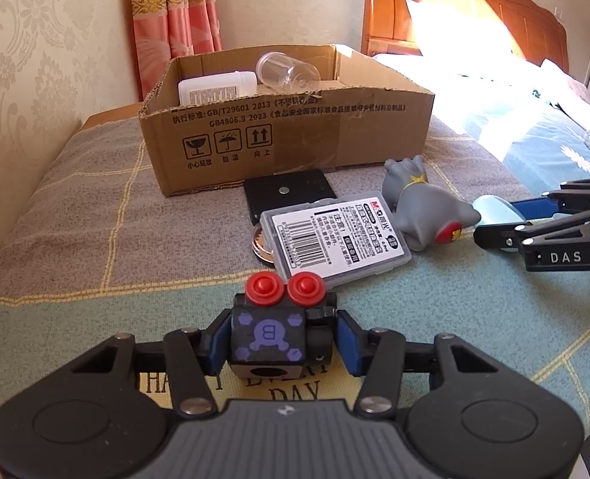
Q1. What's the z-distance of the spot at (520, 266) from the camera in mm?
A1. Roughly 197 mm.

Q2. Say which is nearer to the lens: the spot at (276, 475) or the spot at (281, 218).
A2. The spot at (276, 475).

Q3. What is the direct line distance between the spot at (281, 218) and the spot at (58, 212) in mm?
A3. Roughly 213 mm.

